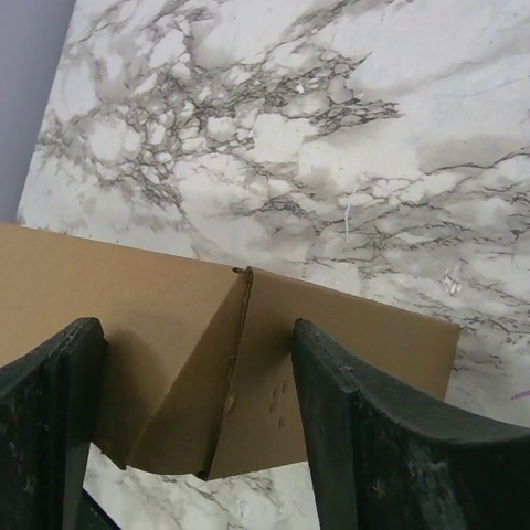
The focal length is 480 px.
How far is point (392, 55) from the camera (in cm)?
32.0
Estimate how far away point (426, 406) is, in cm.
7.8
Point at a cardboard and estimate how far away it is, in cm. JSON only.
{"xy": [200, 411], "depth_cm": 12.7}
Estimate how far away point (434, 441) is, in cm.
5.3
